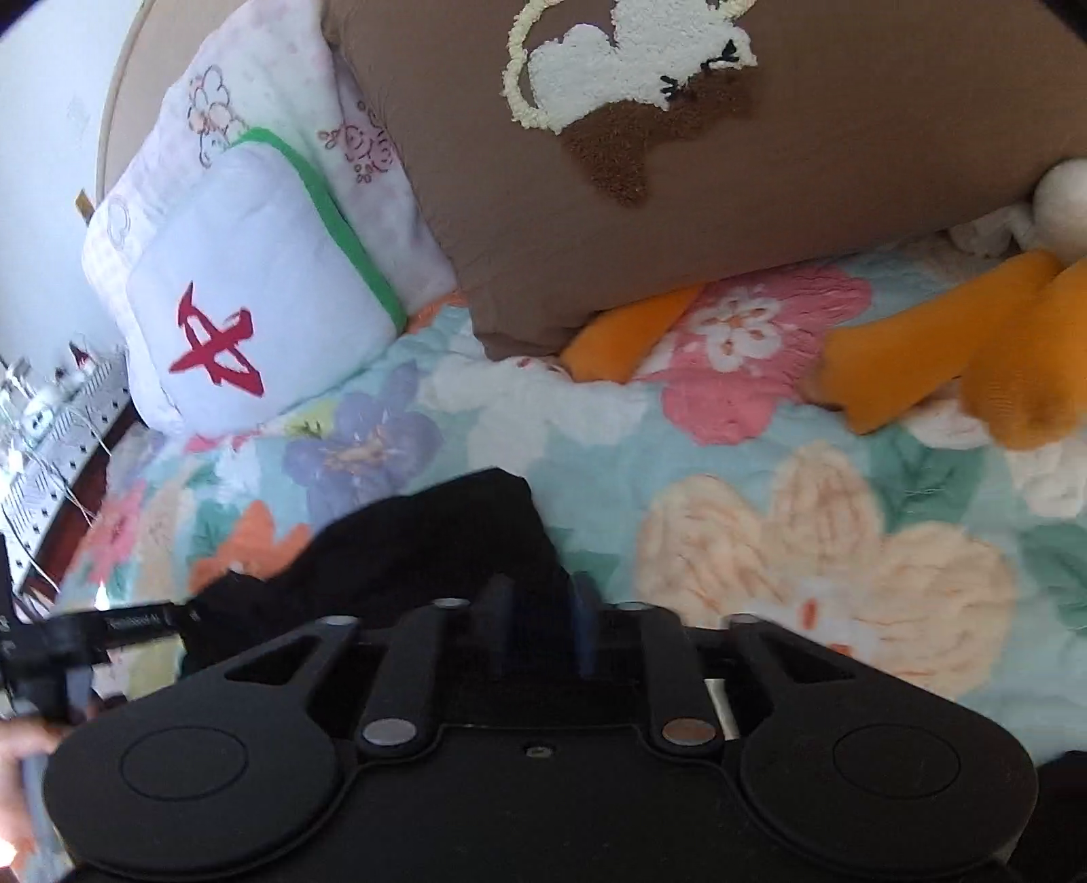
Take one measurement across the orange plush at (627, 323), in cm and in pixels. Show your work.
True size ≈ 3.1 cm
Edge pixels: (612, 309), (653, 346)
Apparent size = √((653 - 612)² + (346 - 309)²) = 55 px
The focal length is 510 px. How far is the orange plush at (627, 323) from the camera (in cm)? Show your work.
Depth = focal length · true size / apparent size = 510 · 3.1 / 55 = 28.7 cm
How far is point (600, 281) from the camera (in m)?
0.25
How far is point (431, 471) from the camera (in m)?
0.28
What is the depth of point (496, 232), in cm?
26.1
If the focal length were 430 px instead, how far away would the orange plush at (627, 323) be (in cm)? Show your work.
Depth = focal length · true size / apparent size = 430 · 3.1 / 55 = 24.2 cm
